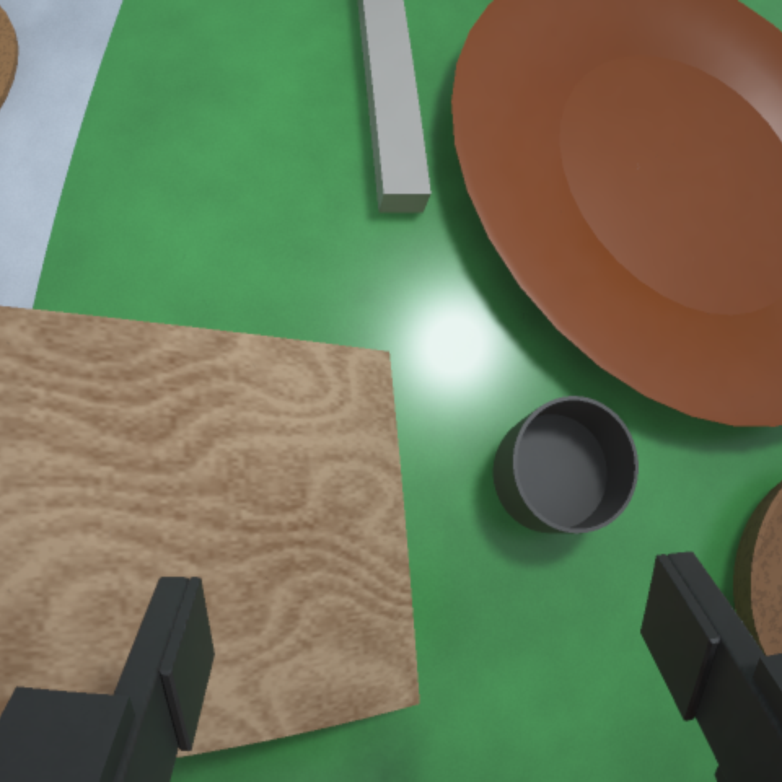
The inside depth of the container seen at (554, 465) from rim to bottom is 18 millimeters.
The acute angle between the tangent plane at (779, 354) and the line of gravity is 74°.
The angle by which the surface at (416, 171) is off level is 0°.
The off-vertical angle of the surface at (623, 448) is 2°.
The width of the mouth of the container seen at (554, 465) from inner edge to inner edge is 37 millimeters.
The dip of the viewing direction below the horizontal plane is 75°.
